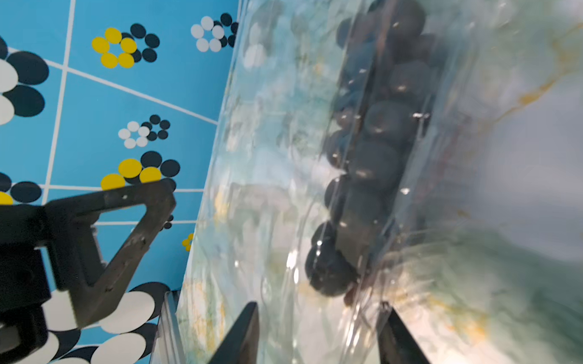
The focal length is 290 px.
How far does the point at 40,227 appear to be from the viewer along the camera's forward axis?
0.549 feet

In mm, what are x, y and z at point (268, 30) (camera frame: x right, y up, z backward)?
(-23, 149, -286)

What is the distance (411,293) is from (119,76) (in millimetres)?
412

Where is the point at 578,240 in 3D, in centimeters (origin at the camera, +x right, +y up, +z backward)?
(9.5, -1.8, -8.9)

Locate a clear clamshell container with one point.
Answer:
(283,171)

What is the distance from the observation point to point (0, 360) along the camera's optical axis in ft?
0.485

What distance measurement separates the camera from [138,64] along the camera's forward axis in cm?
38.2

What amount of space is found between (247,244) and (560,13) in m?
0.260

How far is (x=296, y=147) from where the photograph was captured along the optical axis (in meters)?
0.225

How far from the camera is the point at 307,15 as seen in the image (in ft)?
0.748

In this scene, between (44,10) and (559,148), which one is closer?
(559,148)

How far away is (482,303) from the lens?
0.367 feet

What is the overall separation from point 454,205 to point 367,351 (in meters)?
0.077

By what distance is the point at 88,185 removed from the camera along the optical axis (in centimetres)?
41.5

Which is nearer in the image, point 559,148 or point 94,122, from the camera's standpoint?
point 559,148

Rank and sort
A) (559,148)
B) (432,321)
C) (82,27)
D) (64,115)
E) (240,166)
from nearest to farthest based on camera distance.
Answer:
(559,148) → (432,321) → (240,166) → (82,27) → (64,115)

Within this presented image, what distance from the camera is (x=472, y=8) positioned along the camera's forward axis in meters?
0.119

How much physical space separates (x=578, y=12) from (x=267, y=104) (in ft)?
0.725
